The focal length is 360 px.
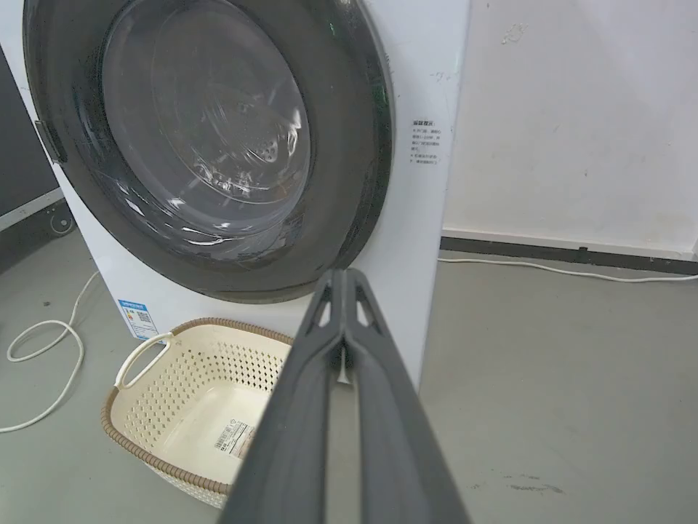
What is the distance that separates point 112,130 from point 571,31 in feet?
2.88

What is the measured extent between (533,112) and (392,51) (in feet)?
2.04

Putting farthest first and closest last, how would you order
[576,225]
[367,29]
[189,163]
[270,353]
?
[576,225] → [270,353] → [189,163] → [367,29]

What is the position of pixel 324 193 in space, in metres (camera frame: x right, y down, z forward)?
(-0.028, -0.078, 0.410)

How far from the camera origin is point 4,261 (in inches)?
43.44

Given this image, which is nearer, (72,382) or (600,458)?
(600,458)

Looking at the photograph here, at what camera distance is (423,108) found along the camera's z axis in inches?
14.39

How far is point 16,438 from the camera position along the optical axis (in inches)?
23.67

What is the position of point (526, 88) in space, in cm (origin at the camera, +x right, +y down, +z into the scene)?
(39.7, -38.9, 79.9)

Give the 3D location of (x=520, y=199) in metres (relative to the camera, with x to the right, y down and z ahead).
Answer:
(0.443, -0.161, 0.931)

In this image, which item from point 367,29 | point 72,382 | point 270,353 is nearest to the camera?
point 367,29

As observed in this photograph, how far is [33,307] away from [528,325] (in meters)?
1.26

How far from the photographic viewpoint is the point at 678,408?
630 millimetres

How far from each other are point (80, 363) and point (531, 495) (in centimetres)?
89.3

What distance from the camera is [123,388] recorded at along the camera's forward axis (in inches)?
20.38

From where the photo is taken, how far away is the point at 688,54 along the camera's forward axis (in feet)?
2.29

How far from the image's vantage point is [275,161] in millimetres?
477

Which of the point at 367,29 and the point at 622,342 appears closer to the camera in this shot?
the point at 367,29

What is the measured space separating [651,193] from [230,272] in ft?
3.18

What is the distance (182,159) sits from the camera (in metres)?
0.52

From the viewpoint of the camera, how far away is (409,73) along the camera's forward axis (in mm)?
352

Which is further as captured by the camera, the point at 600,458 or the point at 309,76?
the point at 600,458

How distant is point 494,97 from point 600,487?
0.78 m
